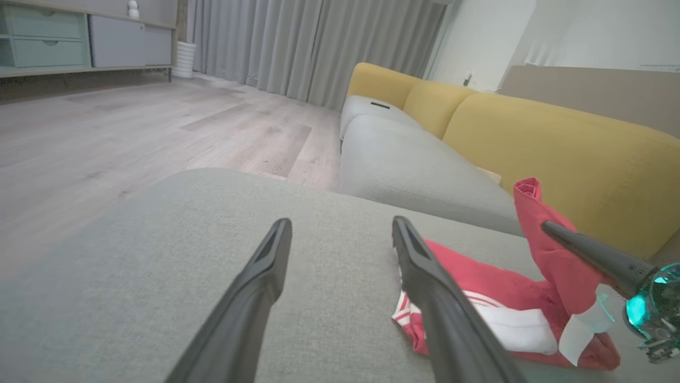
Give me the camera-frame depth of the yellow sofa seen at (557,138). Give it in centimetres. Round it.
Depth: 83 centimetres.
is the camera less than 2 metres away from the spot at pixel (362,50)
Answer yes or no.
No
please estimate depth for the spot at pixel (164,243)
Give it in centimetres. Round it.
27 centimetres, roughly.
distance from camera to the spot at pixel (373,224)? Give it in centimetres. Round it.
Depth: 40 centimetres.
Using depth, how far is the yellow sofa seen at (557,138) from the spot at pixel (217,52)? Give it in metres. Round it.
My estimate is 3.87 metres.
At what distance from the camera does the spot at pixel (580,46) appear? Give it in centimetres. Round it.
147 centimetres or so.
